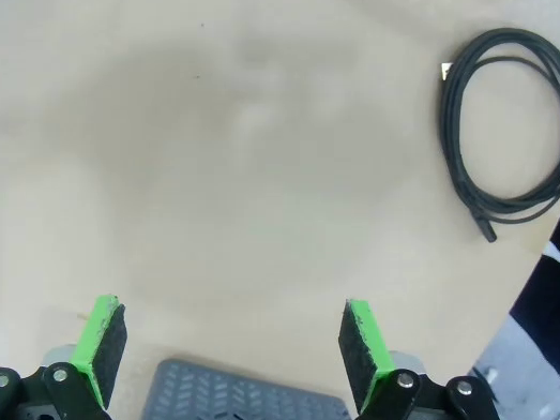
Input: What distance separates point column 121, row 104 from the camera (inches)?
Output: Point column 121, row 104 sits about 10.3 inches away.
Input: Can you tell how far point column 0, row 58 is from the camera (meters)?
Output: It's roughly 0.236 meters from the lens.
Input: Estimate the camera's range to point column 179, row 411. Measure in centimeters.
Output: Depth: 27.4 centimeters.
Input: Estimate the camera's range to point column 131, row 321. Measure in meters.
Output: Maybe 0.320 meters.
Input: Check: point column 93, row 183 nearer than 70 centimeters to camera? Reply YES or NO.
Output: YES
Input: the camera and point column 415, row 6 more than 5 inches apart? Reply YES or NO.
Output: YES
